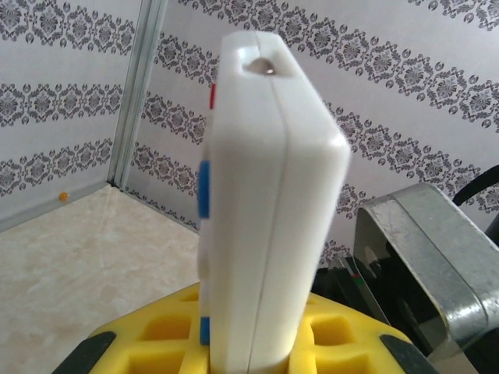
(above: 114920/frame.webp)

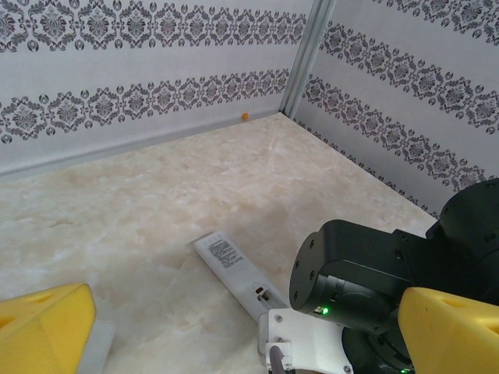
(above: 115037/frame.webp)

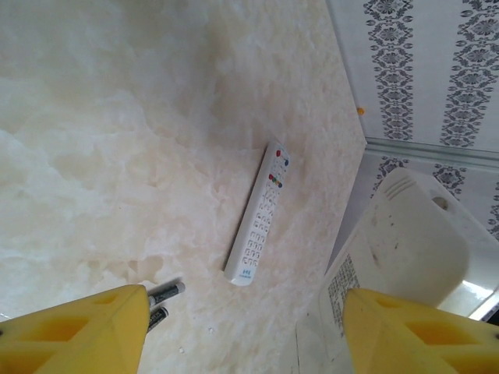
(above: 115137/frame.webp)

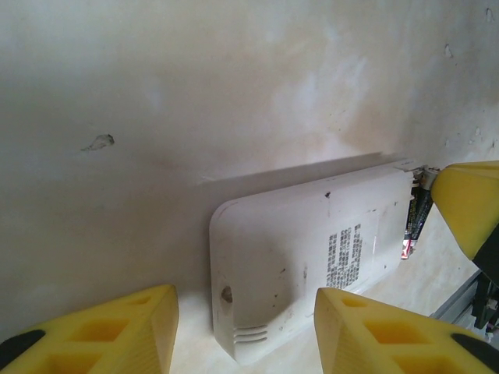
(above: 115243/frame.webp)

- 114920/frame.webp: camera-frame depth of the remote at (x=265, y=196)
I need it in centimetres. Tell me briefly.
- Estimated at 4.1 cm.
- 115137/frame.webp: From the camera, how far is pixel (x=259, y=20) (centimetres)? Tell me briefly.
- Approximately 32.8 cm.
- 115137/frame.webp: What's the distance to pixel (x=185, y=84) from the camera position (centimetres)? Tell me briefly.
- Looks like 26.2 cm.
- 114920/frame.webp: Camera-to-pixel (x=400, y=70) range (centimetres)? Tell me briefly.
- Pixel (x=400, y=70) sits about 54.8 cm away.
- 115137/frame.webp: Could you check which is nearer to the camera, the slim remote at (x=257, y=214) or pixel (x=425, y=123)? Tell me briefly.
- The slim remote at (x=257, y=214) sits closer.
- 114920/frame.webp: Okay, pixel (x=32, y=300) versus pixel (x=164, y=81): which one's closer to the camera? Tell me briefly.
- Pixel (x=32, y=300) is nearer the lens.
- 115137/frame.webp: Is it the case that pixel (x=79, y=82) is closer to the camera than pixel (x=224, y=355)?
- Yes
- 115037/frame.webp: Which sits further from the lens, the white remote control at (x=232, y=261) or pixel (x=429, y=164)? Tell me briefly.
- Looks like pixel (x=429, y=164).
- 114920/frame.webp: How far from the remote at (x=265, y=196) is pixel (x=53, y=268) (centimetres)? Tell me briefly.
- I get 56.2 cm.
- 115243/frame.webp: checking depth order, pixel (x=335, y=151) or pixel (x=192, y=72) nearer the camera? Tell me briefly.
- The closer one is pixel (x=192, y=72).
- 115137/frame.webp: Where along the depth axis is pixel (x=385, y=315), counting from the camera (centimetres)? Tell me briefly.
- Somewhere near 7.2 cm.
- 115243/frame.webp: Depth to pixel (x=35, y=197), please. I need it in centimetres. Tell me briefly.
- Roughly 6.6 cm from the viewpoint.
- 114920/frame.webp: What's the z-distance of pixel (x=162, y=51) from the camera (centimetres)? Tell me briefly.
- Maybe 68.0 cm.
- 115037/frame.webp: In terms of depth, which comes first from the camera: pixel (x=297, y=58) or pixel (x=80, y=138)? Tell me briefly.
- Pixel (x=80, y=138) is in front.
